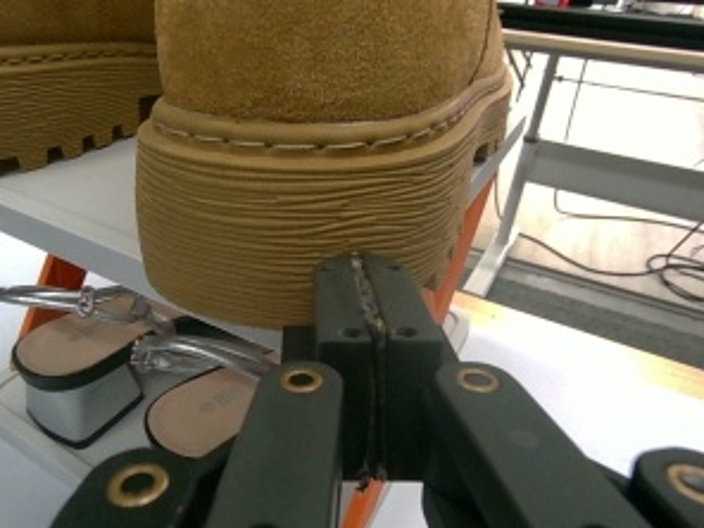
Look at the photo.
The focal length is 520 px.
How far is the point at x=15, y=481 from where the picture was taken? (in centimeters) Around 26.2 centimeters.
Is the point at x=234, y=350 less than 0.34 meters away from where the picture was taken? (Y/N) Y.
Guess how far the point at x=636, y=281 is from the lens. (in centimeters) Around 170.9 centimeters.
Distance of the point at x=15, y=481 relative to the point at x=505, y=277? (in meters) Around 1.557 meters.
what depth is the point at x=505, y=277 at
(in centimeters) Around 167.1 centimeters.
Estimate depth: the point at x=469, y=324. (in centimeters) Around 41.2 centimeters.
